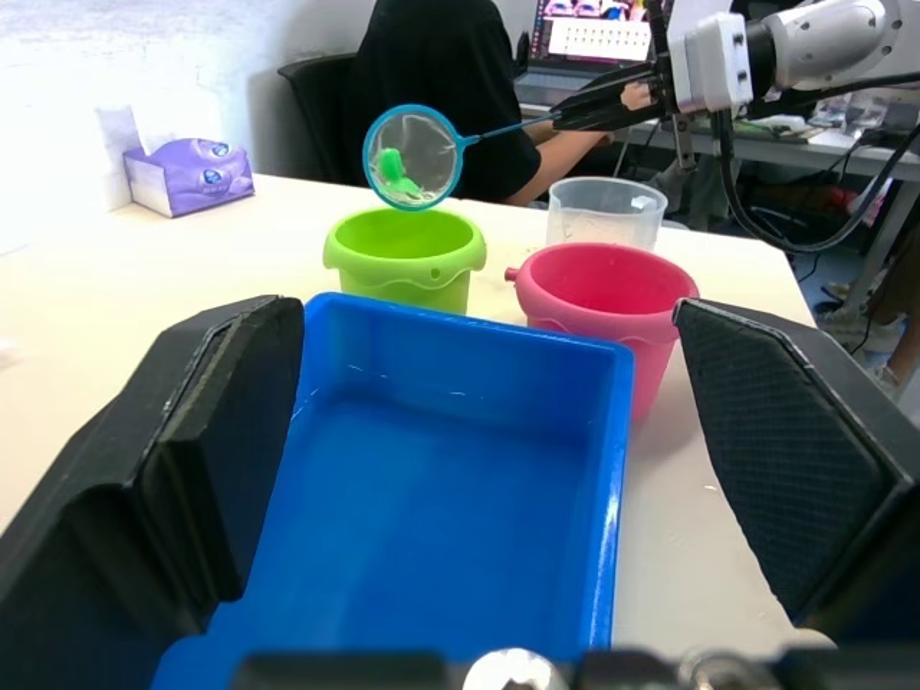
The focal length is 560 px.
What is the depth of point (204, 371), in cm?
6.4
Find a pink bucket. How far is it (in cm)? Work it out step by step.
Pixel: (618, 293)
Endpoints: (549, 247), (671, 355)
Apparent size = √((671 − 549)² + (355 − 247)²) = 163 px
True size ≈ 10.7 cm
Distance from the camera = focal length × true size ÷ apparent size = 560 × 10.7 ÷ 163 = 36.8 cm
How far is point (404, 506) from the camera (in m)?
0.287
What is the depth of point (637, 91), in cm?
36.2
